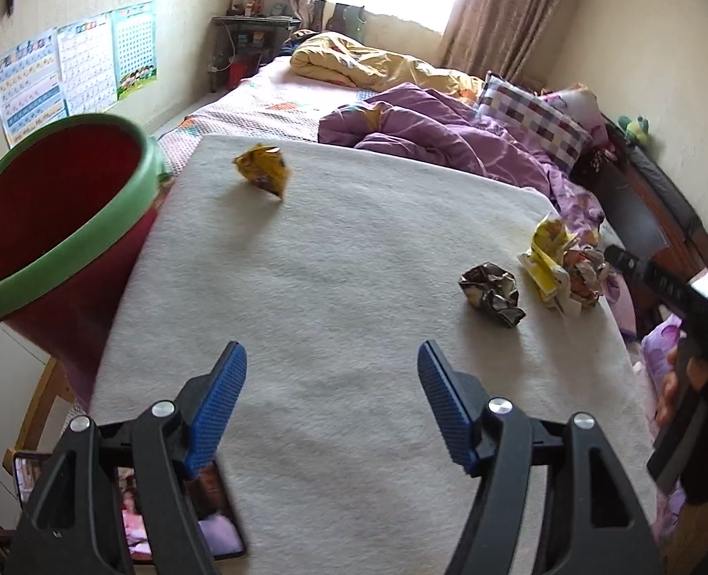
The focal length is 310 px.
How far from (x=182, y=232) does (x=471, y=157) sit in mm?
712

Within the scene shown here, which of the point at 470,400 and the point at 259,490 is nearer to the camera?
the point at 470,400

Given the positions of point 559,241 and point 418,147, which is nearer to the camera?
point 559,241

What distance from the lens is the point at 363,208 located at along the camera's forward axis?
296mm

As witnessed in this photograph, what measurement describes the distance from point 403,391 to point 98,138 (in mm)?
374

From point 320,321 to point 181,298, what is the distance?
100 mm

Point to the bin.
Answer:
[53, 232]

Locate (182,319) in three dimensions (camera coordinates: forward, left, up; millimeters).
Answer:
(186, 114, -23)

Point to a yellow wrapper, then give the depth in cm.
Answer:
(263, 169), 25.4 cm

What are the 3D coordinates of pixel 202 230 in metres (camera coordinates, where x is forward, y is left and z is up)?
(0.232, 0.124, 0.046)

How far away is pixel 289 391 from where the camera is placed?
0.180 m

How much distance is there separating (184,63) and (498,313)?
2.465m

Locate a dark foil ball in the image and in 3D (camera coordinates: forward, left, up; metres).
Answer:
(491, 293), at (0.235, -0.112, -0.006)

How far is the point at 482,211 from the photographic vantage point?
1.148ft

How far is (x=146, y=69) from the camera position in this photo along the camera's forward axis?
1.216 metres

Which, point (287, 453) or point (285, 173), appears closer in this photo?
point (287, 453)

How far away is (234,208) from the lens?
0.255 m

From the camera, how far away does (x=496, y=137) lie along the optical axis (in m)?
0.982

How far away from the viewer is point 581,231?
86.0cm

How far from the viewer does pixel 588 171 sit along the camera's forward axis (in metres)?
1.270
